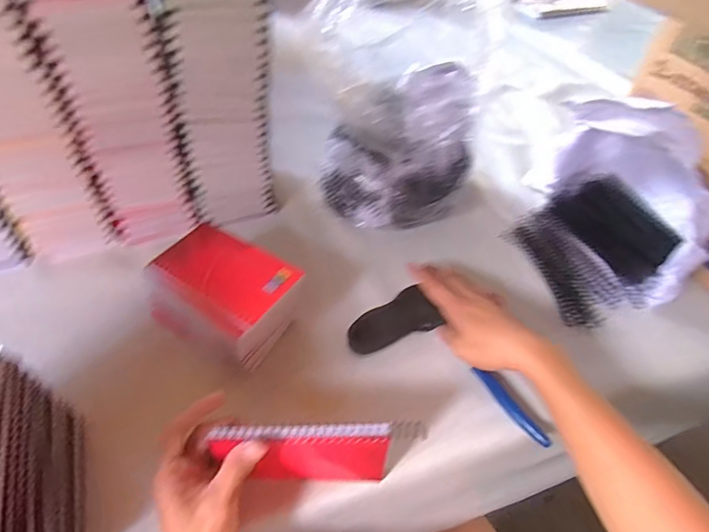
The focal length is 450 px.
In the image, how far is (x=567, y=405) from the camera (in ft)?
1.180

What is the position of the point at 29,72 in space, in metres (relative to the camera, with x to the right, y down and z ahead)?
(-0.278, -0.166, 0.379)

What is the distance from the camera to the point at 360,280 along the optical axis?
52.2cm

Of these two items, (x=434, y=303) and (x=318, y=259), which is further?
(x=318, y=259)

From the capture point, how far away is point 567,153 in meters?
0.586

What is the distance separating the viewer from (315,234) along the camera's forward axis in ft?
1.872

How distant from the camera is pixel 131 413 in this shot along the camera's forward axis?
409mm

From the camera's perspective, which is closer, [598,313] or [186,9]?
[186,9]

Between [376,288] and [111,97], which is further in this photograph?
[376,288]

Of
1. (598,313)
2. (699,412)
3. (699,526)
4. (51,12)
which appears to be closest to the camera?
(699,526)

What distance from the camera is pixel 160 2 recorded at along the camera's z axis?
0.380m

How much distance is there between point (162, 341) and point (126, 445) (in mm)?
116

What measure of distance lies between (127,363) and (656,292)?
56.3 centimetres

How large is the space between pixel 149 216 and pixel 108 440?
26.0cm

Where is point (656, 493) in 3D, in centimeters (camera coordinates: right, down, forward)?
(20.9, 15.8, 32.2)

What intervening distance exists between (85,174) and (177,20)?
0.626 ft

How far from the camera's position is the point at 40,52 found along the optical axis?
1.221ft

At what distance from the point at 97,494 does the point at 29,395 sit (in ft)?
0.323

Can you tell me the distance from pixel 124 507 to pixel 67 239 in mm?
307

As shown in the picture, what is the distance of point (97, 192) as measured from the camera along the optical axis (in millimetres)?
487

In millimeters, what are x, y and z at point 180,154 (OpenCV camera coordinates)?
(-191, -122, 491)

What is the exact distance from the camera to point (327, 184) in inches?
23.42

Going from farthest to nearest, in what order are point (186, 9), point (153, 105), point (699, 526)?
1. point (153, 105)
2. point (186, 9)
3. point (699, 526)
